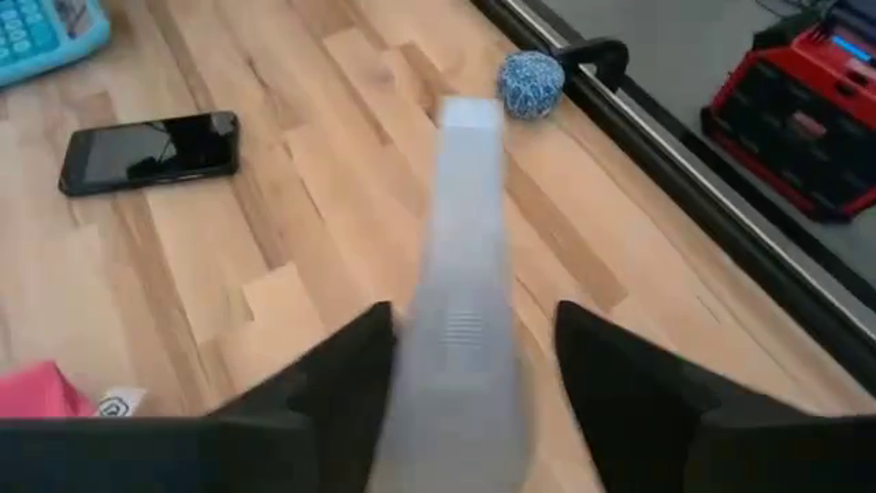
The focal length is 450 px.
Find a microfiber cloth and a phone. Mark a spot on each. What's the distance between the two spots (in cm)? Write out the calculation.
Microfiber cloth: at (37, 395), depth ≈ 28.7 cm
Phone: at (174, 149), depth ≈ 40.7 cm
Gap in the image plane ≈ 18.8 cm
Depth gap = 40.7 - 28.7 = 12.0 cm
Distance = sqrt(gap in the image plane^2 + depth gap^2) = sqrt(18.8^2 + 12.0^2) = 22.3 cm
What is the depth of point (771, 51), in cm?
147.4
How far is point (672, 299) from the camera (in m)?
0.358
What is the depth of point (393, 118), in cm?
44.1
